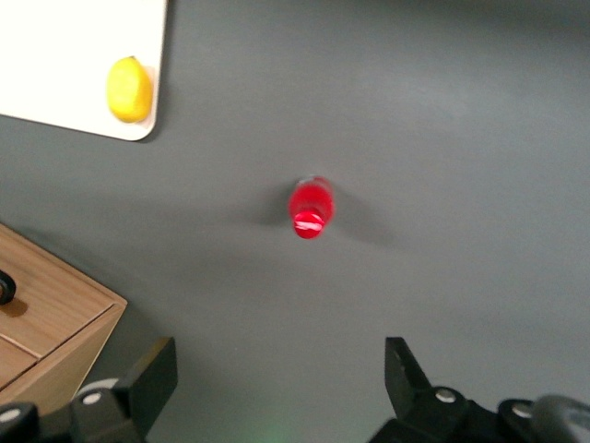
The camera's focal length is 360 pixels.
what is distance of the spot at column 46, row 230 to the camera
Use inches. 21.6 inches
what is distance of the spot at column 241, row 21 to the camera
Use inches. 18.1 inches
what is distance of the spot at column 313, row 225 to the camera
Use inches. 13.0 inches
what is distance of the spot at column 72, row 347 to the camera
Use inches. 17.4 inches
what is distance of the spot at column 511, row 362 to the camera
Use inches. 22.1 inches
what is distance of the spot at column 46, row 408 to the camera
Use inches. 19.1 inches
